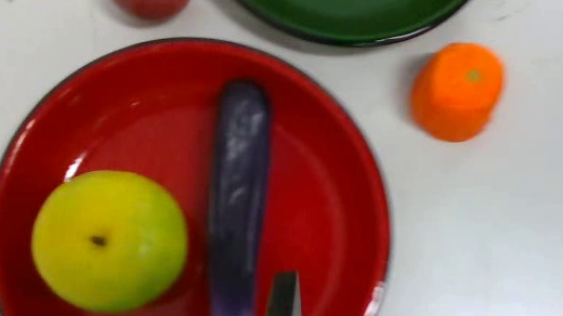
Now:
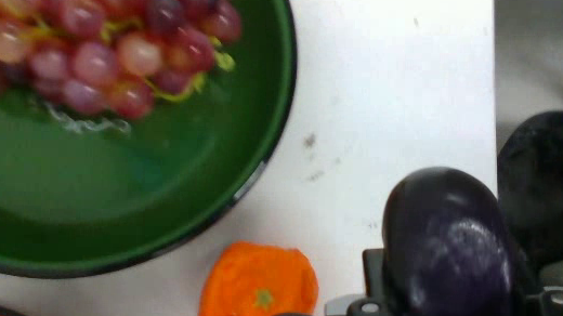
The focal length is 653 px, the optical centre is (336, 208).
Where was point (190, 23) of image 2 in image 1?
out of view
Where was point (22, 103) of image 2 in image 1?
out of view
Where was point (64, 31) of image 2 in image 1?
out of view
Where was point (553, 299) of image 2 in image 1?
on the gripper
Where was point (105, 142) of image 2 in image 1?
out of view
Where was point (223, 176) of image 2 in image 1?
out of view
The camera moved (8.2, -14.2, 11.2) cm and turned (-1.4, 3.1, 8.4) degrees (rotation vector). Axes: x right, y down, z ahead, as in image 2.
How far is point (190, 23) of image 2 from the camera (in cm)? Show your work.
In image 1: out of view, so can't triangulate
Estimated depth ≈ 33.2 cm
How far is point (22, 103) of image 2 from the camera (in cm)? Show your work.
In image 1: out of view, so can't triangulate
Estimated depth ≈ 33.2 cm
